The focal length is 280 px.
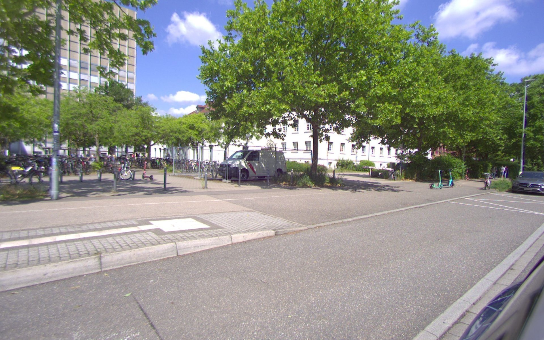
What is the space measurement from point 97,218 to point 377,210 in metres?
7.39

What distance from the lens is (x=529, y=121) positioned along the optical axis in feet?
79.1

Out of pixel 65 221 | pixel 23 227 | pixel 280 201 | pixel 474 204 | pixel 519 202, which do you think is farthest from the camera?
pixel 519 202

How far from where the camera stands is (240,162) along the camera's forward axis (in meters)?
16.5

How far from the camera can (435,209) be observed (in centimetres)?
942

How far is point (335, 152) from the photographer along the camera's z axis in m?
40.6

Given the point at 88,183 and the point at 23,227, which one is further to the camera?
the point at 88,183

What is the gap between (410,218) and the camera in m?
7.84

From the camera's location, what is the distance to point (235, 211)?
7328 millimetres

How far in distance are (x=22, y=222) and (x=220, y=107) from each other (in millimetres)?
10834

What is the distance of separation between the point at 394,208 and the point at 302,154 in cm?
3208

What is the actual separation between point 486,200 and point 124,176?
20032 mm

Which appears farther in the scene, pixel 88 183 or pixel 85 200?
pixel 88 183

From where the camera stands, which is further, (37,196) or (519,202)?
(519,202)

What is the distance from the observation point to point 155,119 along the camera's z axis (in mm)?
27229

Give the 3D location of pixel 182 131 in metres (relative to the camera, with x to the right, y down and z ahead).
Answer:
(-8.71, -3.46, 28.50)

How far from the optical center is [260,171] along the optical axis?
57.6 ft

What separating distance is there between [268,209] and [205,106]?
9.99m

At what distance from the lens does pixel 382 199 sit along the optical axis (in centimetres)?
1085

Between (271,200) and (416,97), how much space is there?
26.8 feet

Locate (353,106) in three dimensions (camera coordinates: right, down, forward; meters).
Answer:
(3.54, -2.42, 11.74)

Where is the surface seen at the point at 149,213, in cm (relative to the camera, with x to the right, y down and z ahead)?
(-268, 100, 632)

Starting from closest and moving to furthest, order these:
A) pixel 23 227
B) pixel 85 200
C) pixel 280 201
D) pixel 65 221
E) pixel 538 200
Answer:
pixel 23 227 < pixel 65 221 < pixel 85 200 < pixel 280 201 < pixel 538 200
